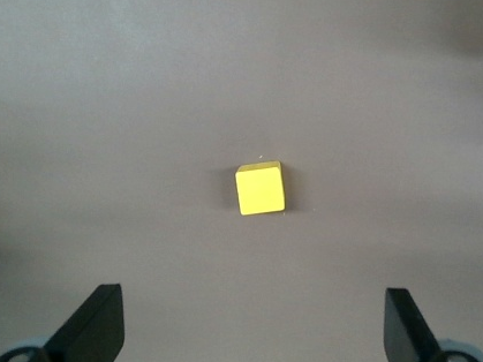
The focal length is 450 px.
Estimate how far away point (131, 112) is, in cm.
54.6
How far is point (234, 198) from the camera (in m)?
0.552
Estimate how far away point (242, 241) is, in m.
0.557
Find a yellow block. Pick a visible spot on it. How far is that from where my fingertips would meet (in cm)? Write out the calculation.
Where the fingertips would meet: at (258, 299), depth ≈ 16.4 cm
Yellow block: at (259, 187), depth ≈ 49.8 cm
Forward = object depth − fingertip depth = 49.8 − 16.4 = 33.4 cm
Right of the fingertips ≈ -2.0 cm
Down from the fingertips ≈ -0.3 cm
Straight-line distance = √(forward² + right² + down²) = √(33.4² + (-2.0)² + (-0.3)²) = 33.5 cm
